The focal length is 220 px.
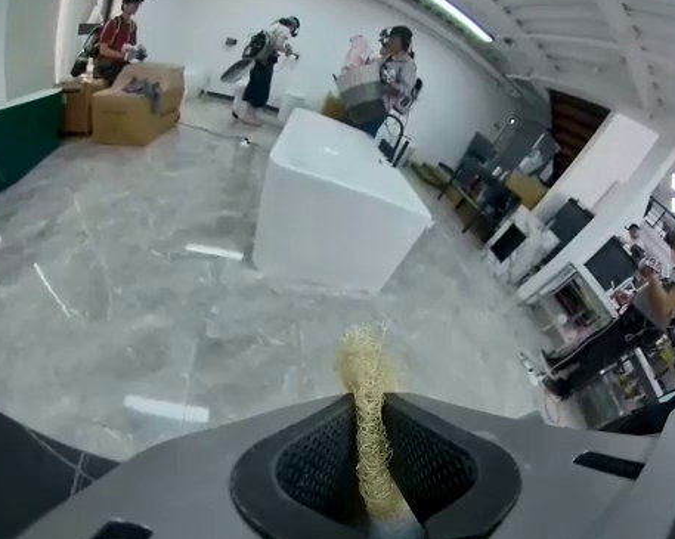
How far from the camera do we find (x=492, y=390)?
109.4 cm

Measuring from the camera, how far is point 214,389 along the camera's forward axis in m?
0.697

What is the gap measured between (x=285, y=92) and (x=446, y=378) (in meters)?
4.313

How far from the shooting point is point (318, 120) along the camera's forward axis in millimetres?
1601

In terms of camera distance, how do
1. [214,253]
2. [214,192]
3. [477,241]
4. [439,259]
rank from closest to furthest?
[214,253] < [214,192] < [439,259] < [477,241]

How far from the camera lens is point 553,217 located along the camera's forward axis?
7.517 feet

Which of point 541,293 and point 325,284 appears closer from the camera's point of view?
point 325,284

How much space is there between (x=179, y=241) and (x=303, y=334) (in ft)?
2.672

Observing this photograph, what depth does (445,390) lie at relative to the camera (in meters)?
1.002

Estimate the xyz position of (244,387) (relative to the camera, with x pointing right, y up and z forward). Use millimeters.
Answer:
(-349, -424, 740)

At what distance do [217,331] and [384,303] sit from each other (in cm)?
89.0

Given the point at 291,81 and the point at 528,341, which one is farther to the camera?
the point at 291,81

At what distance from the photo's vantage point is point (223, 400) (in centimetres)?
68.1

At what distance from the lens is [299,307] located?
1.070 metres

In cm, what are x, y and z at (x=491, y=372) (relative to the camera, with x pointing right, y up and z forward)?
(101.3, -68.8, 119.8)

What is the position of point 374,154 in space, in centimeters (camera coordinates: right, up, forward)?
(23.7, 79.3, 144.2)

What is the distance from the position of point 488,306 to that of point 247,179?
233.4 centimetres

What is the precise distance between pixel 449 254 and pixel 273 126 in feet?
9.765

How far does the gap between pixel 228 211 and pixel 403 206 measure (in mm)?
1072

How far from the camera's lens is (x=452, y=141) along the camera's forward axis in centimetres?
411.5

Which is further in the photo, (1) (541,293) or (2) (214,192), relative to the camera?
(1) (541,293)

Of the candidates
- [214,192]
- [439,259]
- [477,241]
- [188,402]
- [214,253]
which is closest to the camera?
[188,402]

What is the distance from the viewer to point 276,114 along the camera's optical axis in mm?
3482
